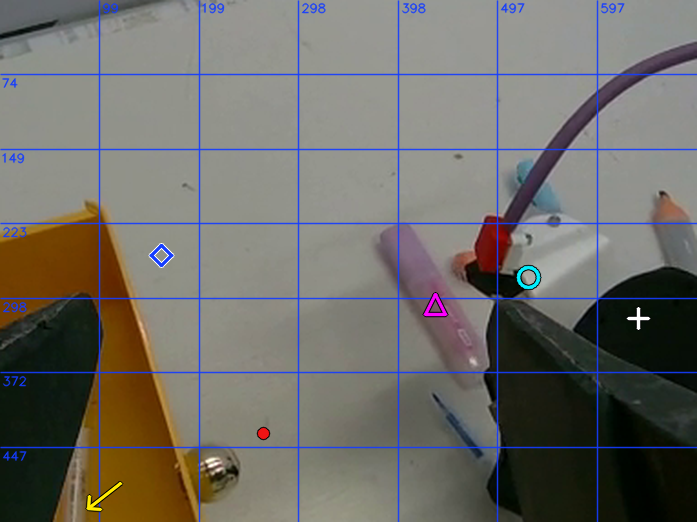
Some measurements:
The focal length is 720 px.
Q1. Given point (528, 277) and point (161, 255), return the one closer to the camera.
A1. point (528, 277)

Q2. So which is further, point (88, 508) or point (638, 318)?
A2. point (88, 508)

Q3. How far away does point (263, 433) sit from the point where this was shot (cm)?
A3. 42.3 centimetres

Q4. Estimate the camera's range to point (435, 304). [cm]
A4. 46.5 centimetres

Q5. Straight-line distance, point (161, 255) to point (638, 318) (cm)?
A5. 32.6 centimetres

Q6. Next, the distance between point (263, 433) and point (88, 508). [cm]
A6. 13.4 centimetres

